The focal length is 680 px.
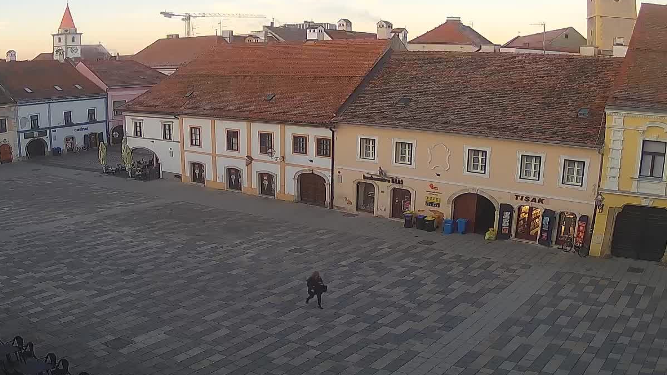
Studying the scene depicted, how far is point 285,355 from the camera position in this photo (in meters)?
19.6

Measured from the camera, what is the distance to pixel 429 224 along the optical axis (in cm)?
3250

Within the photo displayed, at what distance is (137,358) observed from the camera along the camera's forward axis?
19367 mm

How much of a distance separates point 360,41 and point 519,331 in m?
23.4

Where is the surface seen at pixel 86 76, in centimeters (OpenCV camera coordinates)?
(-2269, -1017, 6184)

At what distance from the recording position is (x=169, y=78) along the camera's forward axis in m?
47.4

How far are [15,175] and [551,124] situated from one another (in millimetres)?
37372

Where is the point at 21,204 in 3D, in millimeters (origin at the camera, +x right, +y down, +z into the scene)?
(-18044, 993, 38821)

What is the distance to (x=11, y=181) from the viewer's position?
4599cm

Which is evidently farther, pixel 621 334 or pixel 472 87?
pixel 472 87

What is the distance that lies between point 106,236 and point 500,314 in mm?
18785

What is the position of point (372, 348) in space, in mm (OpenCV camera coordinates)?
(1146, 4717, 20070)

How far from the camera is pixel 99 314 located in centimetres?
2252

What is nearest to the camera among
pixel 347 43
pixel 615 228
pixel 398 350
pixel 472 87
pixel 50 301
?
pixel 398 350

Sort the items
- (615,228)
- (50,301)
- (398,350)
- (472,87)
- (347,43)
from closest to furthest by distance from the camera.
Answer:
(398,350) < (50,301) < (615,228) < (472,87) < (347,43)

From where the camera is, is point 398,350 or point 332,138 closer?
point 398,350

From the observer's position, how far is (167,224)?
3405cm

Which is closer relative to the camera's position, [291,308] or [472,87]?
[291,308]

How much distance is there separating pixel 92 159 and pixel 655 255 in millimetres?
42076

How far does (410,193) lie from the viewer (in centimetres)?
3390

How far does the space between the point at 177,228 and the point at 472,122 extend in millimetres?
15052

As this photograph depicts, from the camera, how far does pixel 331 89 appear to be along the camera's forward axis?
3805 cm

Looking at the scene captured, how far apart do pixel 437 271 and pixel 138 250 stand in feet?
42.5
